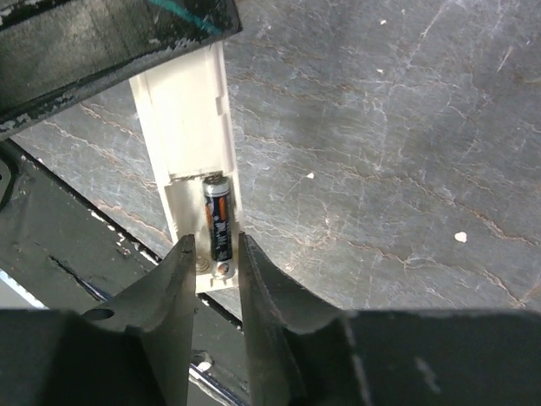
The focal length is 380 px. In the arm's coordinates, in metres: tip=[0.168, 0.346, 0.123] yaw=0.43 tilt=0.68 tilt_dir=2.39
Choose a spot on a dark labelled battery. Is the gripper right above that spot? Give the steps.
Dark labelled battery: pixel (215, 184)
Where the gripper would land: (216, 241)
Offset right in the picture ~ 0.003 m
Offset up in the picture ~ 0.026 m
Picture right, in the arm's axes = (cos(yaw), sin(yaw)) = (cos(0.43), sin(0.43)) = (0.909, 0.417)
Picture up, in the arm's axes = (-sin(yaw), cos(yaw)) = (-0.417, 0.909)
Move = offset right * picture right + offset up * picture up = 0.003 * (0.909, 0.417) + 0.026 * (-0.417, 0.909) = (-0.008, 0.025) m
Goal = tip + move = (0.168, 0.346) + (-0.008, 0.025) = (0.160, 0.371) m
Length of the move = sqrt((-0.008)**2 + 0.025**2) = 0.026 m
Lined up (within 0.02 m)? 0.026 >= 0.02, so no
